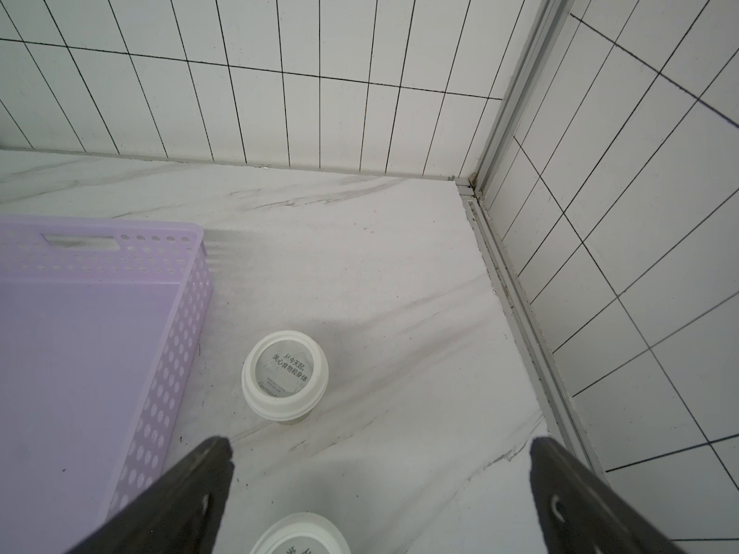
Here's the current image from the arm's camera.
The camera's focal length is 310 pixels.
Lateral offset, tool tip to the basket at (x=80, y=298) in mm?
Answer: Approximately 342 mm to the left.
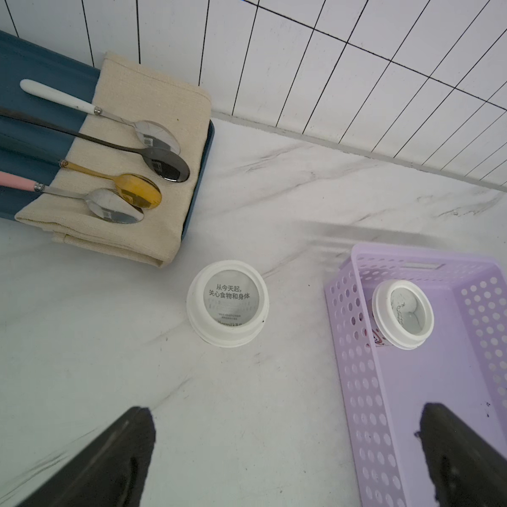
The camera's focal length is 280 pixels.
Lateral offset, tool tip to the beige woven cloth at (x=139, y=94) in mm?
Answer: Approximately 176 mm to the left.
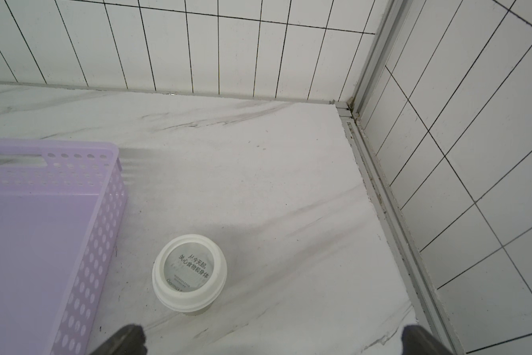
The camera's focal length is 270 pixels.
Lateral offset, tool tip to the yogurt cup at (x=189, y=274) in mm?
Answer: Approximately 86 mm to the left.
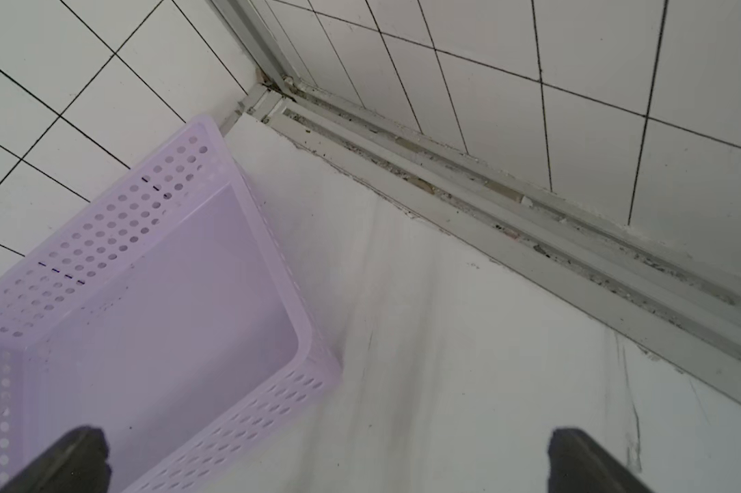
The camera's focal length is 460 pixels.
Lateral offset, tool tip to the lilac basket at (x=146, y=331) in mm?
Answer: Approximately 179 mm to the left.
